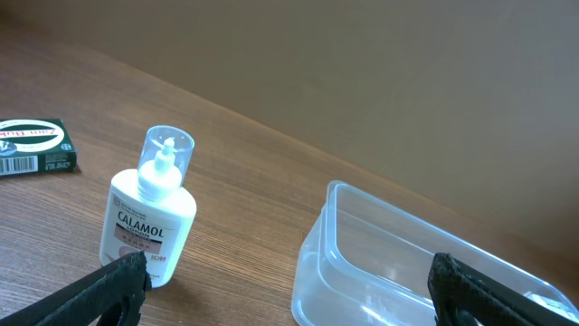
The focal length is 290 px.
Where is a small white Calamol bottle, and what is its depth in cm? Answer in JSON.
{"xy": [151, 207], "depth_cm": 19.4}
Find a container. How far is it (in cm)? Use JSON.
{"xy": [371, 245], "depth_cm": 36.6}
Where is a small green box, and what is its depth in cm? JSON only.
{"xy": [37, 148], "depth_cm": 27.6}
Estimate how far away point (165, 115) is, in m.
0.476
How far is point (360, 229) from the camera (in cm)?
35.5
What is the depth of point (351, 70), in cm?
55.5
